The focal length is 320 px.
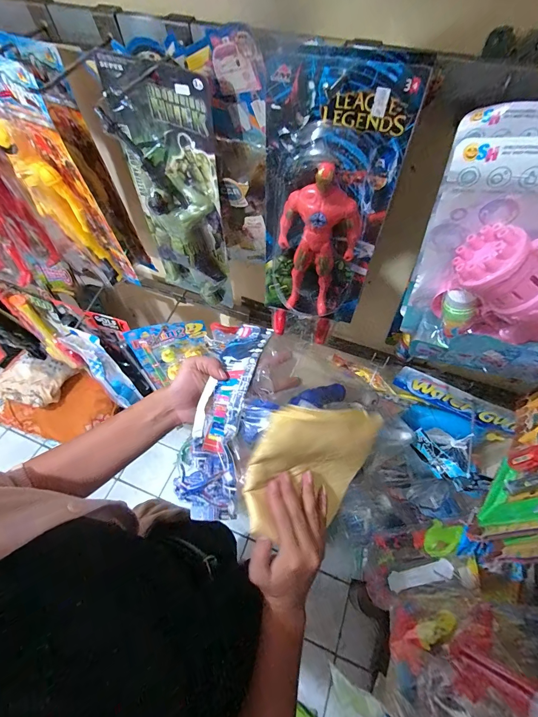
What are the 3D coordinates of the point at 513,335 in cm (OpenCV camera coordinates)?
(27.6, -2.6, 36.5)

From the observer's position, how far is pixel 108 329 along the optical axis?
827mm

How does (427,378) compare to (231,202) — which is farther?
(427,378)

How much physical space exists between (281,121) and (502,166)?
0.690 feet

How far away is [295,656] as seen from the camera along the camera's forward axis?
33.6 centimetres

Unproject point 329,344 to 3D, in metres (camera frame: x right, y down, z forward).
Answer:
(0.143, -0.034, 0.766)

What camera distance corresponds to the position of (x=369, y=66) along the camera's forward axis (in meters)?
0.279

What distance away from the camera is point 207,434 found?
36.8 cm

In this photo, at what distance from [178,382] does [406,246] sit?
1.431ft

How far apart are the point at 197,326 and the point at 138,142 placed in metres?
0.451

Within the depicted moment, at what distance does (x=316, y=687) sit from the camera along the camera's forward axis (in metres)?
1.008

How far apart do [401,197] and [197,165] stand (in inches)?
11.77

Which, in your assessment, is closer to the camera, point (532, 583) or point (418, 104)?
point (418, 104)

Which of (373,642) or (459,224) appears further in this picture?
(373,642)

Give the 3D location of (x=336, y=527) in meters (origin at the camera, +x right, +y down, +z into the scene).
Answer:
(0.234, 0.582, 1.113)

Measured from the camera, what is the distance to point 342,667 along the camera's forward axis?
3.341 ft

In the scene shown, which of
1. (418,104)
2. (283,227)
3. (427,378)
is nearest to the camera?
(418,104)

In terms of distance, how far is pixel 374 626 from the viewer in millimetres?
1026

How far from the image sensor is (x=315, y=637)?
1.104m

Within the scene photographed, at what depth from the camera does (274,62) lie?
299 millimetres

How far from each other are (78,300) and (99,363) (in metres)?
0.260

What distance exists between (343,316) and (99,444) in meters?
0.384

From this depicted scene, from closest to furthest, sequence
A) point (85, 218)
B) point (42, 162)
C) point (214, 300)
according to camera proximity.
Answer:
point (42, 162) < point (85, 218) < point (214, 300)
